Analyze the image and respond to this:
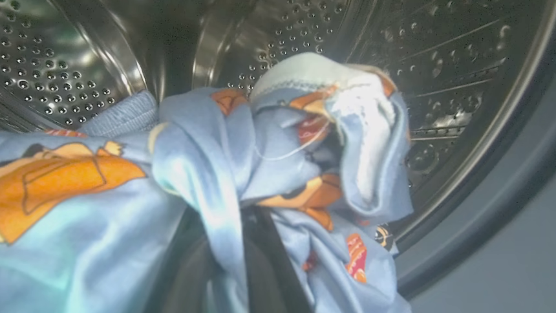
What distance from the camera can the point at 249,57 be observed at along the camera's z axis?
332 mm

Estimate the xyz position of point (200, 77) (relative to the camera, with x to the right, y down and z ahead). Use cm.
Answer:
(-8.6, -8.8, 34.1)

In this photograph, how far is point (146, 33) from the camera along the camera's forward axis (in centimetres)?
29.8

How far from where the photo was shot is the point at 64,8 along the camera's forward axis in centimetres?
26.2

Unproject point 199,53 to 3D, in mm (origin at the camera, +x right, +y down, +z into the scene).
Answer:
(-84, -111, 326)

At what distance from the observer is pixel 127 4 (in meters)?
0.276

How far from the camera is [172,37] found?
0.307m

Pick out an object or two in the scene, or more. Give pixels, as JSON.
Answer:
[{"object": "clothes", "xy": [184, 202]}, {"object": "drum", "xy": [15, 48]}]

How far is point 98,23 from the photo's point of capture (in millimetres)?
281

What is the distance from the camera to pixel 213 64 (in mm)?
335

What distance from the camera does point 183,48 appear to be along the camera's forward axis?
0.318 metres
